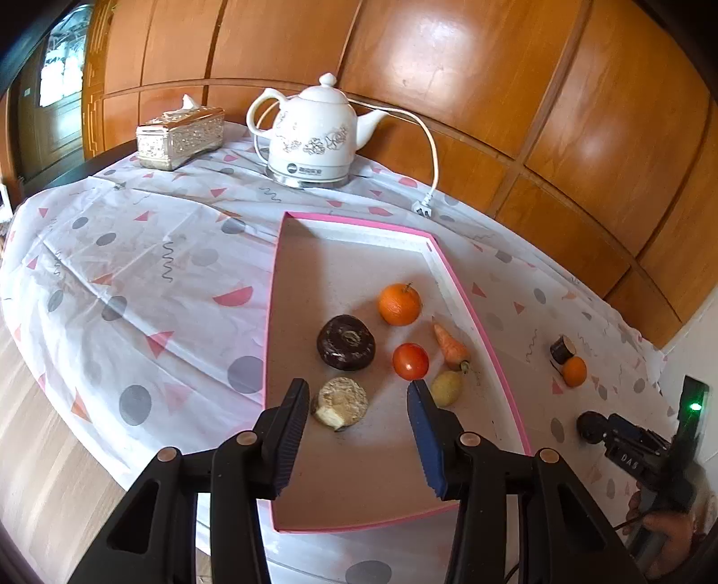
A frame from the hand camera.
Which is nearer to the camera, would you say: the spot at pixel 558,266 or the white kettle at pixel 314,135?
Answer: white kettle at pixel 314,135
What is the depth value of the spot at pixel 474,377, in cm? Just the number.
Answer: 23.7
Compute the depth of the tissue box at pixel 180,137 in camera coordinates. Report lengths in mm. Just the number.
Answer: 354
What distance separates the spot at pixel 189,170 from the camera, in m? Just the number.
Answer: 0.382
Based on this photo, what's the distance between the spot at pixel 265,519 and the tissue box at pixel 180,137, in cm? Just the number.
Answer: 57.1
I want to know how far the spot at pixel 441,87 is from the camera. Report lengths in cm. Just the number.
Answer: 36.0
